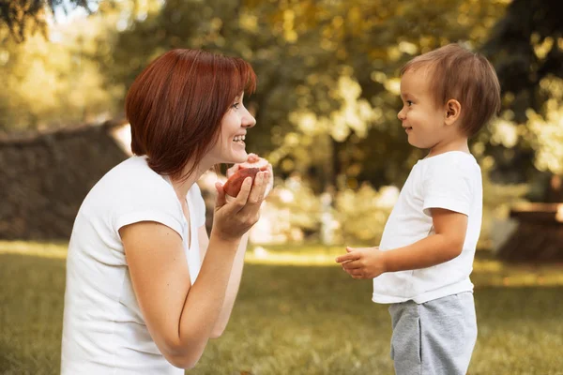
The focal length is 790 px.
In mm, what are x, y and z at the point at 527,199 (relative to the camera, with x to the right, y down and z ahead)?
(7142, 340, 22906)

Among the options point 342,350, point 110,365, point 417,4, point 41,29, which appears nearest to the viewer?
point 110,365

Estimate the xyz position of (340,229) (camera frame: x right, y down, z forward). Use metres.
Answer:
(1.38, 0.98, 18.56)

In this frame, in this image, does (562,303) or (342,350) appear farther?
(562,303)

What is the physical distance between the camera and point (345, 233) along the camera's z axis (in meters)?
18.5

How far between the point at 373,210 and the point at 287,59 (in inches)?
160

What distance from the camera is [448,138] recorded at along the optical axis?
9.55ft

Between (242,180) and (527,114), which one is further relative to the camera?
(527,114)

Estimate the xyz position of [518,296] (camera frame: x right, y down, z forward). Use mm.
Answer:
(2746, 1267, 9156)

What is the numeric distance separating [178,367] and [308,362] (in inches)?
108

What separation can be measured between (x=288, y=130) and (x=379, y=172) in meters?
7.07

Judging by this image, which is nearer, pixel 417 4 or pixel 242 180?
pixel 242 180

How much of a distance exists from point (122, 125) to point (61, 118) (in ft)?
82.6

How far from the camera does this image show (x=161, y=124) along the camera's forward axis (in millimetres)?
2291

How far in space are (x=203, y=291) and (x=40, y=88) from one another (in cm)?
3263

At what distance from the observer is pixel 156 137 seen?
7.59 feet

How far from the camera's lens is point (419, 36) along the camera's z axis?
10367mm

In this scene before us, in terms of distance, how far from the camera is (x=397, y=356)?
2.94 meters

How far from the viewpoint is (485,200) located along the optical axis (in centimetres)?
1914

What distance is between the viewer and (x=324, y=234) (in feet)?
61.5

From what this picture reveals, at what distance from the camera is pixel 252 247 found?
1505 centimetres

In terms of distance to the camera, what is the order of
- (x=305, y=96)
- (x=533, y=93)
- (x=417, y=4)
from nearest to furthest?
(x=533, y=93), (x=417, y=4), (x=305, y=96)

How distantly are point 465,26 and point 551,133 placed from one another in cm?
771
